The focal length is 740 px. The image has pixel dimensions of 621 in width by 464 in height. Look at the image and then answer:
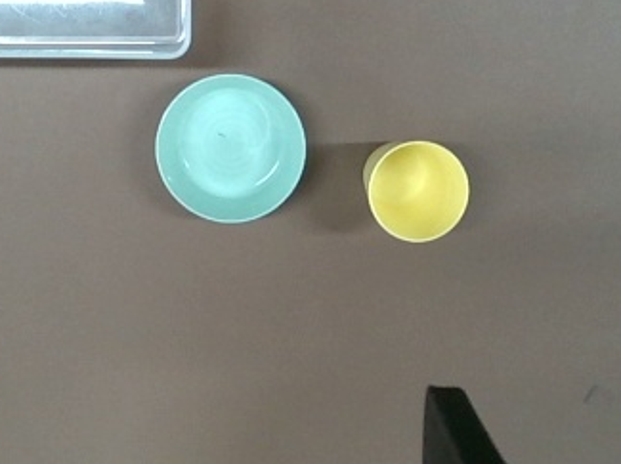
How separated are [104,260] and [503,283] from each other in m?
0.35

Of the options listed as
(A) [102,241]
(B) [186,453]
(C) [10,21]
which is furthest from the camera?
(B) [186,453]

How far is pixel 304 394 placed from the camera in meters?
0.69

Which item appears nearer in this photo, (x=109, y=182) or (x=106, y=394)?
(x=109, y=182)

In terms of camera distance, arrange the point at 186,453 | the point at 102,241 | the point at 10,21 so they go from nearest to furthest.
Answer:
the point at 10,21
the point at 102,241
the point at 186,453

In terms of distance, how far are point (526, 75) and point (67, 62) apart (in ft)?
1.28

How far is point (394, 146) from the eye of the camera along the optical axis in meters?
0.59

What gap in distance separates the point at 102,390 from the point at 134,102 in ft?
0.85

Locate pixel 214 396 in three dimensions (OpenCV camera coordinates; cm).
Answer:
(-8.7, 14.6, 67.8)

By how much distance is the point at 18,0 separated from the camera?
580 millimetres

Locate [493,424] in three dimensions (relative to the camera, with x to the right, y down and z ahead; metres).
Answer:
(0.165, 0.173, 0.710)

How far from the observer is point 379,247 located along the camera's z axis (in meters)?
0.66

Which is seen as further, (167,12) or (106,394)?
(106,394)

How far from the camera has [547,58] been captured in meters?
0.63

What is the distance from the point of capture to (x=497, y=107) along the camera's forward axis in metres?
0.64

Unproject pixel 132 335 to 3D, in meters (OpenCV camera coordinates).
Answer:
(-0.158, 0.090, 0.658)

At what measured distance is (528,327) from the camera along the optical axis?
2.264 feet

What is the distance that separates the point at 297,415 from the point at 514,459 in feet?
0.68

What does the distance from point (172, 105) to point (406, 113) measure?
0.20 meters

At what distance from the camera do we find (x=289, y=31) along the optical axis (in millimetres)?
608

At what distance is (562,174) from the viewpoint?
65.9cm

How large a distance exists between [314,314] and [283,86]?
0.664 feet

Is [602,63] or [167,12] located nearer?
[167,12]
